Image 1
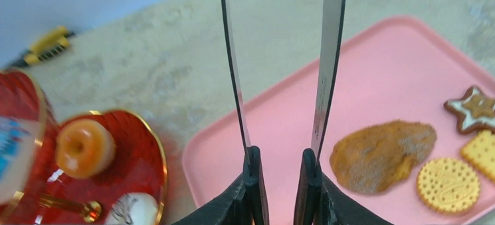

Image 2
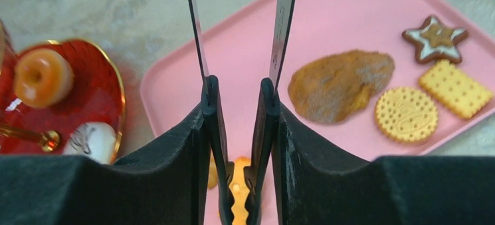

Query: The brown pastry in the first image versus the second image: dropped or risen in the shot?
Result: dropped
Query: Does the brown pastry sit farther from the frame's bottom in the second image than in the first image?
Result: yes
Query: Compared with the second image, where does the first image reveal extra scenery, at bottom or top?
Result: top
